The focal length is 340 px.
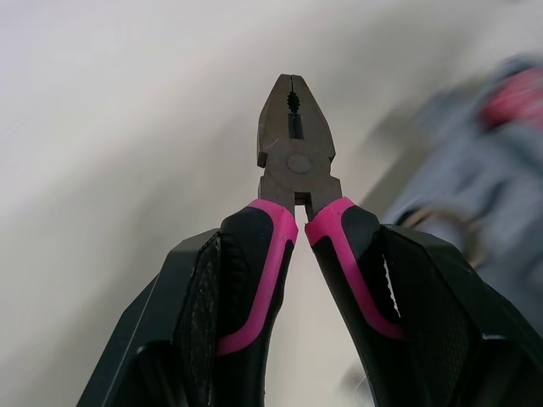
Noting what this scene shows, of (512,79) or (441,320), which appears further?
(512,79)

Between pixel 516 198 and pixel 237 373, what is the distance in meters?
0.189

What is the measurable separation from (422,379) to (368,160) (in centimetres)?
16.0

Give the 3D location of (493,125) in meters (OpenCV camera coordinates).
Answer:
(0.140, -0.050, 0.212)

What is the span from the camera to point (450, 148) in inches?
8.02

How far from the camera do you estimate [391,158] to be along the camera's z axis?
0.211 metres

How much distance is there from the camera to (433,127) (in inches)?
8.29

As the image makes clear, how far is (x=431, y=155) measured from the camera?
0.202 m

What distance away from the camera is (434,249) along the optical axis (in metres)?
0.068

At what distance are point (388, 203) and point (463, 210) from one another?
0.039 meters

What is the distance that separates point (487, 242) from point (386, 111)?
11.0cm

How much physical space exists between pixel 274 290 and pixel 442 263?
1.39 inches

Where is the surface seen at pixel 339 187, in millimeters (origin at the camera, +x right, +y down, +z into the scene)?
(19, -4, 99)

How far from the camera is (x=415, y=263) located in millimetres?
70

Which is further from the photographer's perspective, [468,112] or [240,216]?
[468,112]

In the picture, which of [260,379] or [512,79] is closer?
[260,379]

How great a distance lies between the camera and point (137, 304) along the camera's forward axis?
0.197 feet

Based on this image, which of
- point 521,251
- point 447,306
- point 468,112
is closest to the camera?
point 447,306

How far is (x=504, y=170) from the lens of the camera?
0.643 feet

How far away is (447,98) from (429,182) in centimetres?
7.7

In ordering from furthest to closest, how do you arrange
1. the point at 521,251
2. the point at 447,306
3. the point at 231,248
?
the point at 521,251 > the point at 231,248 > the point at 447,306

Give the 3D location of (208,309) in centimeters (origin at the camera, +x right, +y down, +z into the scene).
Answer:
(-1.3, 2.1, 6.7)

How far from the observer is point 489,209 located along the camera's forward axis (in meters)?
0.181
